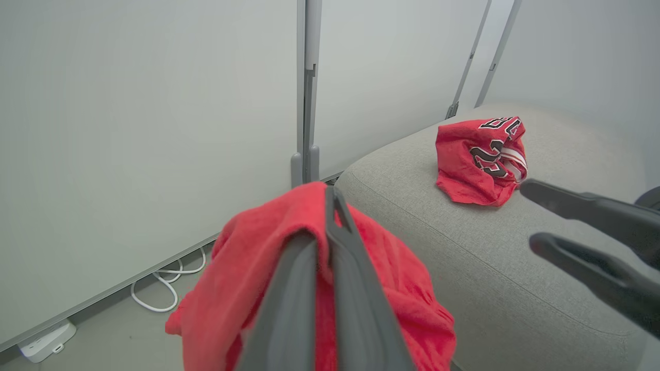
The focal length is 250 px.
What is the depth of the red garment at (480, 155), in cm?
44.9
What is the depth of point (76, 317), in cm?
57.0
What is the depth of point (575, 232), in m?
0.399
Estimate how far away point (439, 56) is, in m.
1.108
